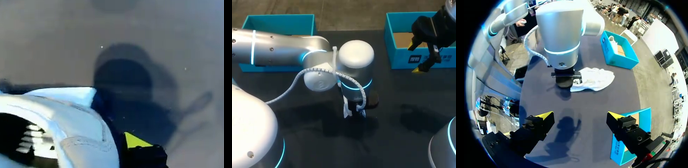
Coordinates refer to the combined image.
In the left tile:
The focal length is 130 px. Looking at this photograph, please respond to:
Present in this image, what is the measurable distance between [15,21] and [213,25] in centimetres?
32.4

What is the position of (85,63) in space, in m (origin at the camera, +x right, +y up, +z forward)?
(-0.031, 0.024, 0.155)

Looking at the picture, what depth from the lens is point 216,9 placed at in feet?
0.48

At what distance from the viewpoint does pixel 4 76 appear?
16.2cm

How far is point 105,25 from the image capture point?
0.15 m

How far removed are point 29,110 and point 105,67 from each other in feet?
0.33

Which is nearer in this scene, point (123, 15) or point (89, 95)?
point (89, 95)

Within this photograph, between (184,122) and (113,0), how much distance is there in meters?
0.19

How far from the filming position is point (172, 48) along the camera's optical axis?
0.15 metres

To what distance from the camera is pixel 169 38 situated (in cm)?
15.0

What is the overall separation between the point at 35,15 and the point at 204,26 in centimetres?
25.9

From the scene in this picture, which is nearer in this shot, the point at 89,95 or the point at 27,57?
the point at 89,95

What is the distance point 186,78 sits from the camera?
0.15 meters

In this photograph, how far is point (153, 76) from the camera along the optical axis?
0.15 metres

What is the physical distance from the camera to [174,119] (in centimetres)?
14.7

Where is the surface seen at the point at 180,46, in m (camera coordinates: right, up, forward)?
(0.088, 0.049, 0.149)
